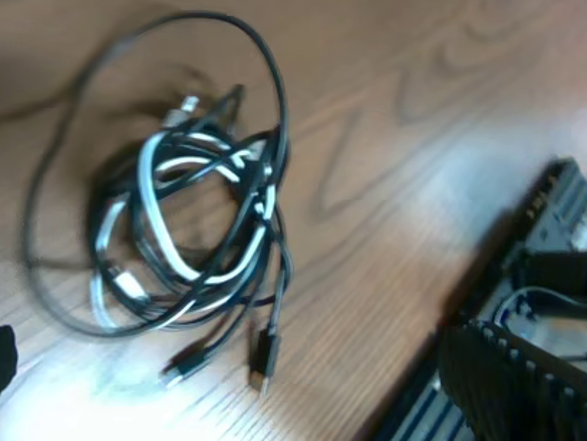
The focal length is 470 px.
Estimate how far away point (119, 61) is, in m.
0.299
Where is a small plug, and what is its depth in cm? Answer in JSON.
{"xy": [263, 361], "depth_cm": 30.4}
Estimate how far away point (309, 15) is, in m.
0.392
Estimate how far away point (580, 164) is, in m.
0.601
